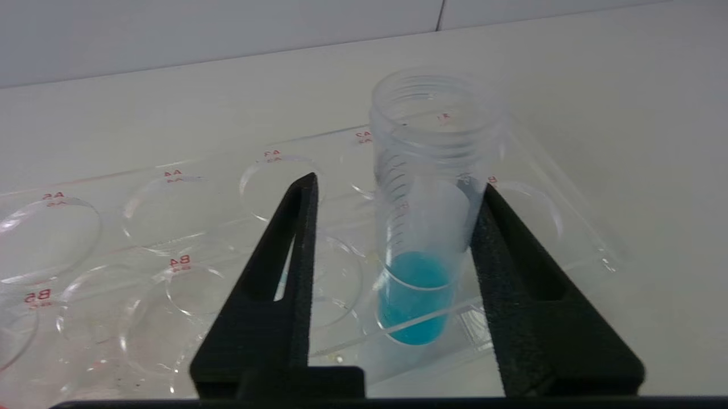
Looking at this photo, what's the depth of the point at (111,268), in inches?
7.2 inches

depth of the point at (584,240)
Report lengths in inches.
8.4 inches

dist the point at (163,87) to the point at (665,232), in inches?
13.6 inches

quick check: the point at (335,275) or the point at (163,87) closer to cam?
the point at (335,275)

